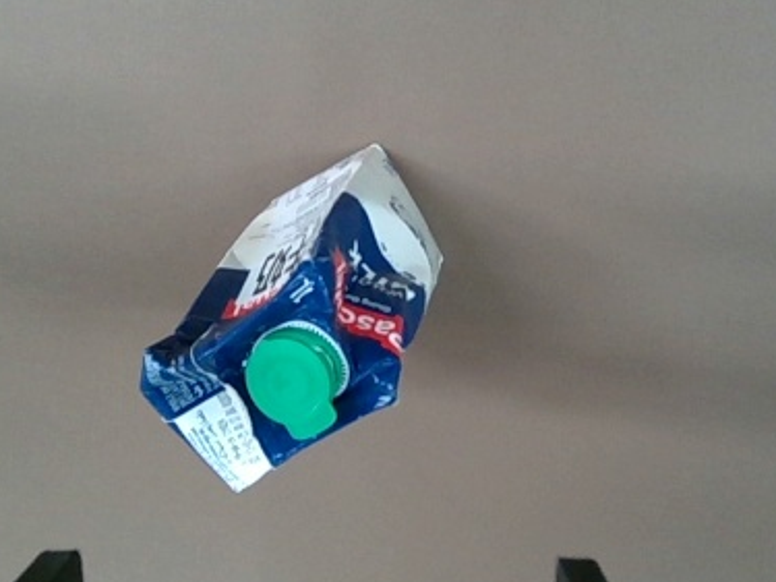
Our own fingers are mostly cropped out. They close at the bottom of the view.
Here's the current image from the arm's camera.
In image terms, is the carton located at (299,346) left of the end effector?
Answer:
Yes.
Teleop check — nudging the hand 16 centimetres forward, would it still be short of the carton?
Answer:
No.
wrist camera: gripper needs up or down to point at the carton?
Answer:
Up, in its own frame.
